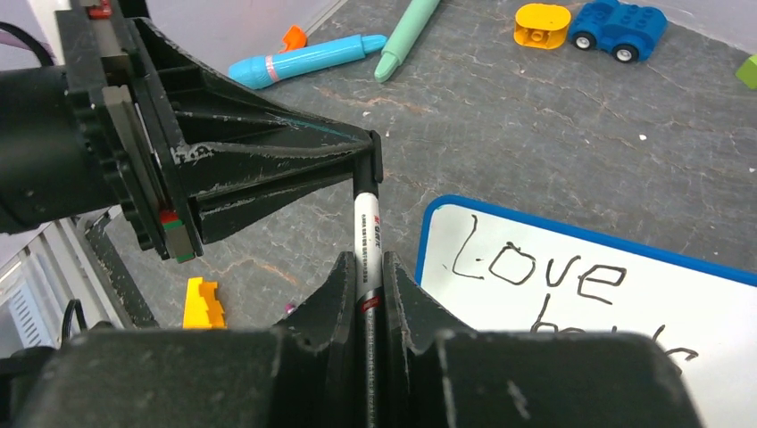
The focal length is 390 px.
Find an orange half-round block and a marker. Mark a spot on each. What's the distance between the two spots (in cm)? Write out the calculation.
Orange half-round block: at (543, 20), depth ~ 46.1 cm
Marker: at (256, 71), depth ~ 54.6 cm
Offset across the image ~ 37.4 cm
Depth offset = 54.6 - 46.1 = 8.5 cm
Total distance = sqrt(offset across the image**2 + depth offset**2) = sqrt(37.4**2 + 8.5**2) = 38.4 cm
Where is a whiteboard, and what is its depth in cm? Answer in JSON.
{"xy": [521, 272], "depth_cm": 25.7}
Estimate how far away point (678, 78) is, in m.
0.43
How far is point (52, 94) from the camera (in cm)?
13.1
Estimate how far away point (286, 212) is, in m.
0.49
